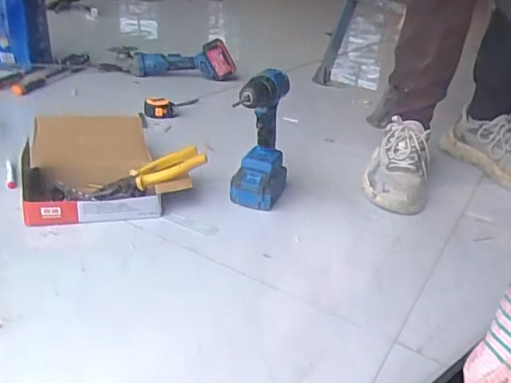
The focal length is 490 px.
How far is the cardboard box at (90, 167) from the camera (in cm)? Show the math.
Edge pixels: (20, 186), (192, 179)
Physical size ≈ 31.7 cm
Size in the image = √((192 − 20)² + (186 − 179)²) = 172 px
Distance = focal length × physical size ÷ size in the image = 490 × 31.7 ÷ 172 = 90.3 cm
